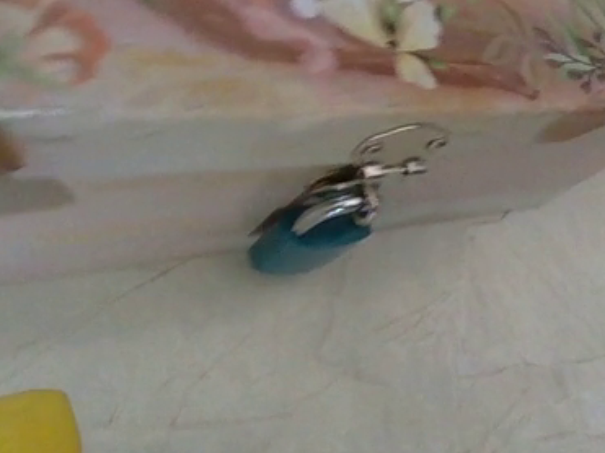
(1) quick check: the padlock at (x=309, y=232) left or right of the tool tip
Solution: Left
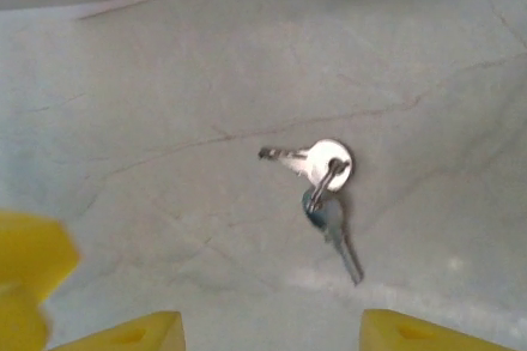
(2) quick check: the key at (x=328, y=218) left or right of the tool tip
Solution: Right
